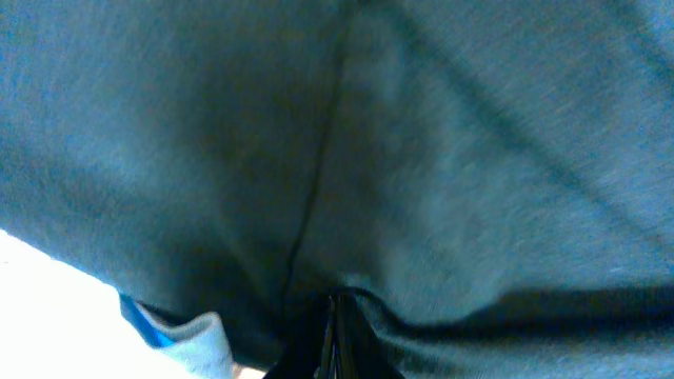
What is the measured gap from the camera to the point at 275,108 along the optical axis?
7.5cm

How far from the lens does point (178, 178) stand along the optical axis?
0.256 ft

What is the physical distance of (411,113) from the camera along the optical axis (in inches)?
2.94

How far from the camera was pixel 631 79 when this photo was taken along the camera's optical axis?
7.2 cm

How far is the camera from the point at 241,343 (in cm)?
9.8

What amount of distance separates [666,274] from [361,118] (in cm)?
9.3

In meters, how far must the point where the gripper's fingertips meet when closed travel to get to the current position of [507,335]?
0.051

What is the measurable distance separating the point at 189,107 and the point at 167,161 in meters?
0.013

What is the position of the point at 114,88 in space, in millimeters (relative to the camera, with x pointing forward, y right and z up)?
(71, -46, 21)

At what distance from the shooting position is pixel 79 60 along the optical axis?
68mm

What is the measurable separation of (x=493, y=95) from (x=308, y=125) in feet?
0.133

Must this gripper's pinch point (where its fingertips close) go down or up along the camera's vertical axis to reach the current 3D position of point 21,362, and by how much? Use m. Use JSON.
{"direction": "down", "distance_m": 0.018}

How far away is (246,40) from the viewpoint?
0.069 meters

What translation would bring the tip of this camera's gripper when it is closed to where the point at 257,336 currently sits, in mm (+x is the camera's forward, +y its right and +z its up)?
(2, -22, -7)

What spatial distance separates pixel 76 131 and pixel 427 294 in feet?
0.302

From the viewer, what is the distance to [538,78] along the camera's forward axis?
0.235 ft

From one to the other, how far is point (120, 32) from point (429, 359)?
11.2 cm

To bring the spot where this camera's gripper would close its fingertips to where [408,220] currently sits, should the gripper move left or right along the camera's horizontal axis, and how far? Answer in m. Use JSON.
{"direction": "right", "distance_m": 0.018}

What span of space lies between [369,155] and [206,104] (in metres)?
0.037

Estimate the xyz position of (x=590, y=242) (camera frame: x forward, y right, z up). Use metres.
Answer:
(0.086, 0.065, -0.014)

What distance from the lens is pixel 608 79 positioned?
72 mm

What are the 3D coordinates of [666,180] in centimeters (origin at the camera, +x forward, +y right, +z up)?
(7.9, 7.8, 0.2)
